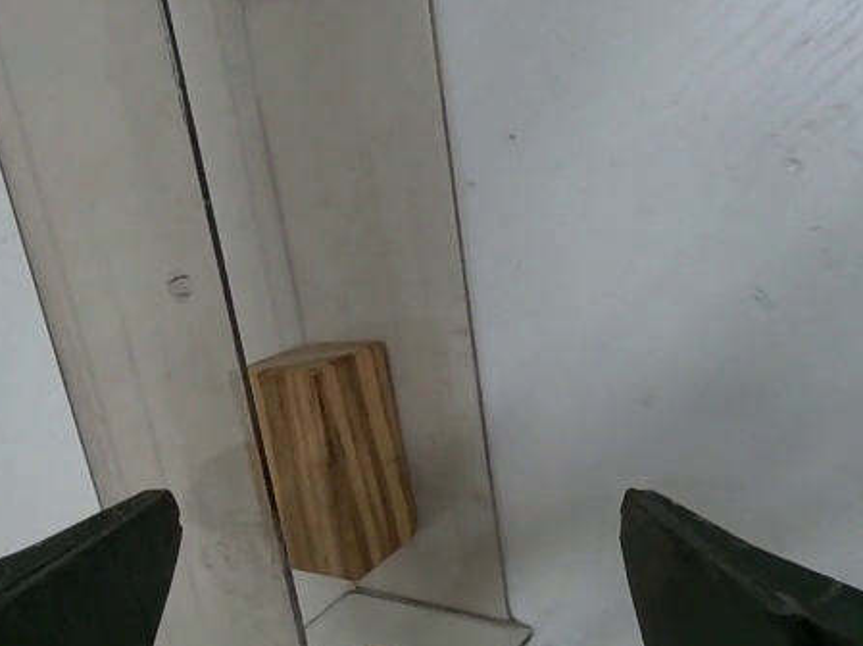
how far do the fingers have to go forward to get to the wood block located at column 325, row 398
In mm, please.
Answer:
44
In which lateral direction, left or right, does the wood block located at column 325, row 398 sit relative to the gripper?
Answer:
left
